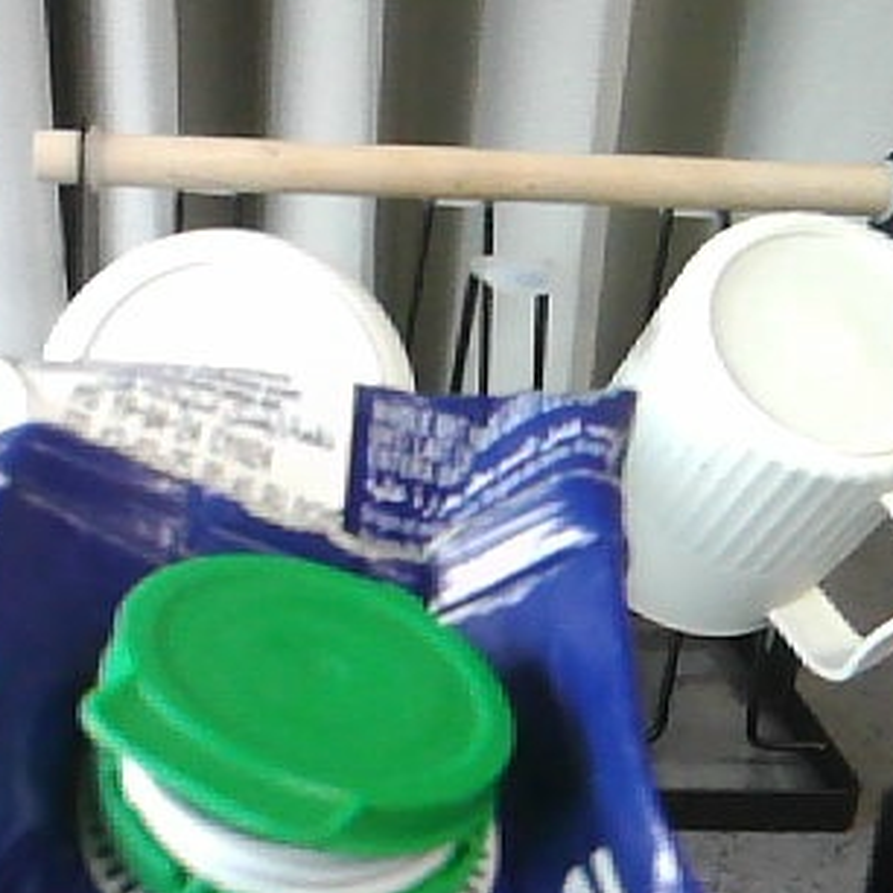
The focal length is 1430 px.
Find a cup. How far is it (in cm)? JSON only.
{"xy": [801, 375], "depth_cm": 33.6}
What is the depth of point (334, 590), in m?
0.114
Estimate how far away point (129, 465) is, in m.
0.125
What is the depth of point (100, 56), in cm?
50.1
